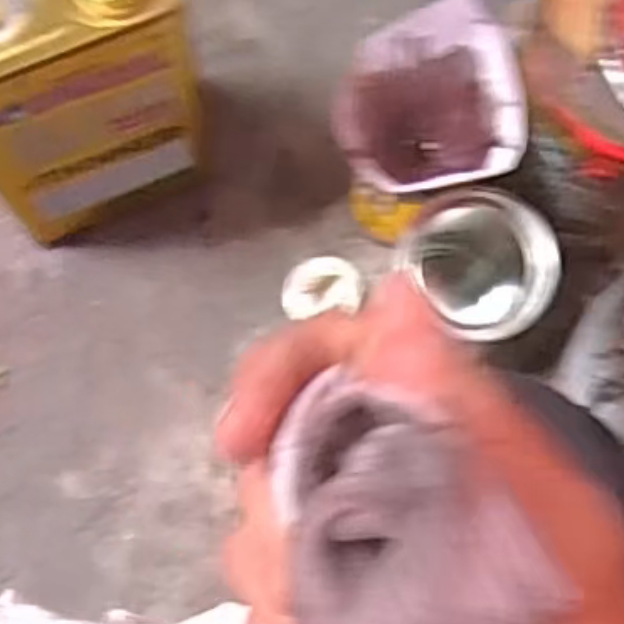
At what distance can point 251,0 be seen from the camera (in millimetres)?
804

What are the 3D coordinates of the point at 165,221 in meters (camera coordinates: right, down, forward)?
(-0.119, -0.071, 0.775)

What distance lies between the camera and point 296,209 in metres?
0.78

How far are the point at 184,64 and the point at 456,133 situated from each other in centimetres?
18.6

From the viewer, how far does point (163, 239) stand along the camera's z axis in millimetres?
773

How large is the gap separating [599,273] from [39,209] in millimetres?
430

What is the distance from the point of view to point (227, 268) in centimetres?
77.5

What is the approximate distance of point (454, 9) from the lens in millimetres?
628

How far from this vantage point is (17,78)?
0.55 m

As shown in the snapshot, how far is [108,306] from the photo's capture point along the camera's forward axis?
2.503 ft

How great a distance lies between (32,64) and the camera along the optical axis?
1.789 feet

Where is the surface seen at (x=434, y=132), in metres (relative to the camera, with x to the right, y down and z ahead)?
(0.081, -0.118, 0.662)

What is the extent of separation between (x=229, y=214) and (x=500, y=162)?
24.2 cm

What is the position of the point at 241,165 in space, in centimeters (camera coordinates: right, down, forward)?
(-5.8, -11.5, 78.2)

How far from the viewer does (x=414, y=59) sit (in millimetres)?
637
